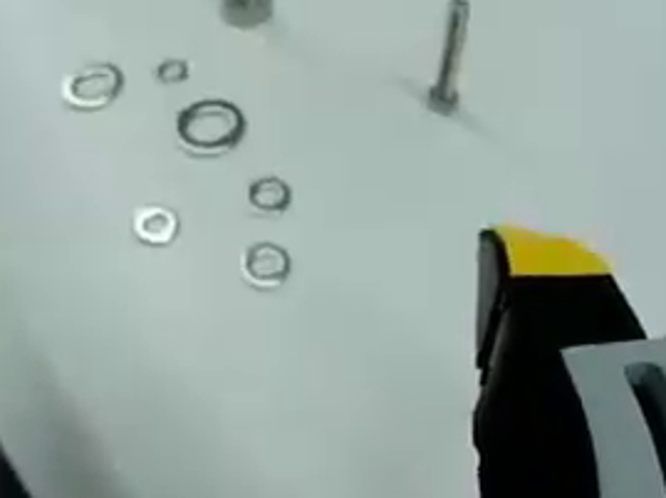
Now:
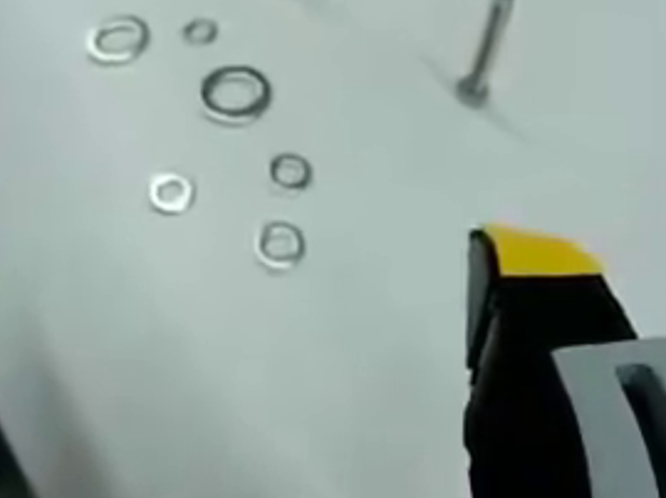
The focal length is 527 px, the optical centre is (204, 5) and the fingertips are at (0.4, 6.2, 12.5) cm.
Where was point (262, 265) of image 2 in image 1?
[250, 284]
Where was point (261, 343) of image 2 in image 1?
[256, 360]
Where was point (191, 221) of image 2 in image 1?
[178, 250]
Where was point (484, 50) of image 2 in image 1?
[447, 57]
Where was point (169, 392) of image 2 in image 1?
[171, 416]
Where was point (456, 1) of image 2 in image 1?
[418, 16]
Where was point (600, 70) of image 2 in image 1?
[567, 66]
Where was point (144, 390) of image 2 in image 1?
[147, 416]
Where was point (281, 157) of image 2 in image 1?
[259, 181]
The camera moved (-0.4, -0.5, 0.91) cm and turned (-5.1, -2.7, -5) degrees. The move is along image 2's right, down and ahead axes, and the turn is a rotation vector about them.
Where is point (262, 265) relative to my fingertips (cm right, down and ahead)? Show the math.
Same point in image 1: (250, 284)
Lens distortion: too large to triangulate
Estimated depth ≈ 17.4 cm
Right of the camera ≈ 2.1 cm
Down from the camera ≈ 9.4 cm
Offset = (right, down, depth) − fingertips = (2.1, 9.4, 17.4) − (0.4, 6.2, 12.5) = (1.7, 3.2, 4.9) cm
Between the fingers? no
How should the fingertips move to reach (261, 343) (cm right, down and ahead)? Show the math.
Same point in image 1: (256, 360)
Lens distortion: too large to triangulate
Estimated depth ≈ 15.0 cm
Right of the camera ≈ 1.9 cm
Down from the camera ≈ 11.3 cm
Offset = (right, down, depth) − fingertips = (1.9, 11.3, 15.0) − (0.4, 6.2, 12.5) = (1.5, 5.1, 2.5) cm
Between the fingers? no
